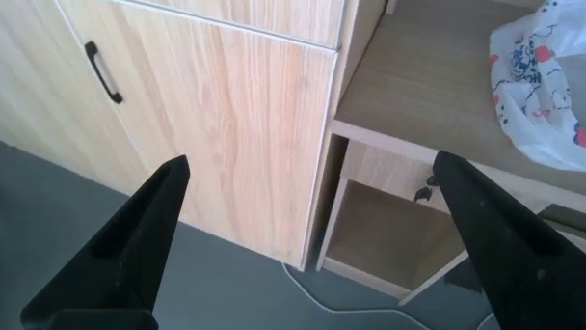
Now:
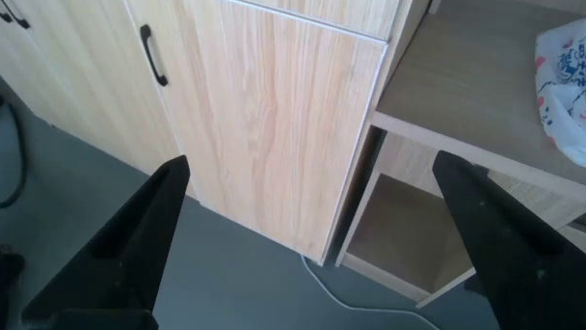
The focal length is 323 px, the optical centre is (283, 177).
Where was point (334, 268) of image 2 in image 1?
[316, 273]
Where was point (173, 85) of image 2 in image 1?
[129, 102]
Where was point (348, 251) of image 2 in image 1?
[327, 255]
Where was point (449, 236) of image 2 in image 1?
[426, 232]
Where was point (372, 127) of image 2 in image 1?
[334, 136]
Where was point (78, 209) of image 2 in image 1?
[46, 234]
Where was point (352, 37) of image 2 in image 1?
[301, 46]
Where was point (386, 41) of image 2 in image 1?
[336, 49]
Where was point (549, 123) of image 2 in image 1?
[505, 121]
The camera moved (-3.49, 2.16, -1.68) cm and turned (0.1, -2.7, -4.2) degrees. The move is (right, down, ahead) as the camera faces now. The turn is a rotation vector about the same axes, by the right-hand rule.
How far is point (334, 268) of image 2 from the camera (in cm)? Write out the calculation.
Same point in image 1: (316, 273)
Lens distortion: small
Corrected for the turn = (316, 273) rotated by (-0.1, 2.7, 4.2) degrees = (324, 277)
Shift in x = 324 - 334 = -10 px
Pixels from centre = 324 - 283 = 41 px
Depth = (focal length · move right - pixels from centre · move ahead) / shift = (323 · (-3.49) - 41 · (-1.68)) / (-10) = (-1127.27 - (-68.88)) / (-10) = -1058.39 / (-10) = 105.8 cm
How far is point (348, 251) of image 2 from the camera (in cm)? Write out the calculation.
Same point in image 1: (327, 255)
Lens distortion: small
Corrected for the turn = (327, 255) rotated by (-0.1, 2.7, 4.2) degrees = (337, 260)
Shift in x = 337 - 348 = -11 px
Pixels from centre = 337 - 283 = 54 px
Depth = (focal length · move right - pixels from centre · move ahead) / shift = (323 · (-3.49) - 54 · (-1.68)) / (-11) = (-1127.27 - (-90.72)) / (-11) = -1036.55 / (-11) = 94.2 cm
